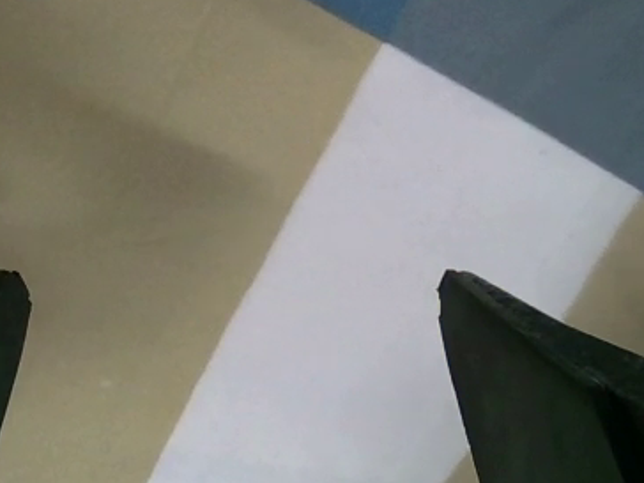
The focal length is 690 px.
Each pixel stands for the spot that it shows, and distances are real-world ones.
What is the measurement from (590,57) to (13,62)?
0.567ft

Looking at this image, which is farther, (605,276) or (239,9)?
(605,276)

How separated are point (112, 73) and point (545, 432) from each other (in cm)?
11.9

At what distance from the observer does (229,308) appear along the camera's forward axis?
0.687 ft

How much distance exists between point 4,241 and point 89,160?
3.0 cm

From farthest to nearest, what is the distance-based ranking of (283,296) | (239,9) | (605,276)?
(605,276)
(283,296)
(239,9)

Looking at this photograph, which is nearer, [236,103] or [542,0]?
[236,103]

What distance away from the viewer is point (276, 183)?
0.195 m

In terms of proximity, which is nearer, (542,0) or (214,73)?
(214,73)

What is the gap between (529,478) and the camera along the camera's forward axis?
10.9cm

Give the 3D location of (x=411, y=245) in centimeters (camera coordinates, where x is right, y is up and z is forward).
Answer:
(2.9, -0.1, 23.0)

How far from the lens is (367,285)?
0.230 m

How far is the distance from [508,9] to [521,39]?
11 mm

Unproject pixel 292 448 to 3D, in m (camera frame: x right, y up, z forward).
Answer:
(-0.011, -0.075, 0.254)

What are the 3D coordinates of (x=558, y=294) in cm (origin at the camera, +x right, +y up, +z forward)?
(9.1, -2.0, 28.0)

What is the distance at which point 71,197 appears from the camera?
0.169 meters

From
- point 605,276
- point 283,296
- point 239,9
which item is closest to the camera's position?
point 239,9

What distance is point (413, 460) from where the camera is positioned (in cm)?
29.2

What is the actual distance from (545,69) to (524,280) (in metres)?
0.083

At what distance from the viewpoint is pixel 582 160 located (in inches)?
9.73

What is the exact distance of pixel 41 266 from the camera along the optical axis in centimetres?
17.4

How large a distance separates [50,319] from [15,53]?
2.89 inches

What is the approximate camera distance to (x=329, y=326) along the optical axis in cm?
23.2
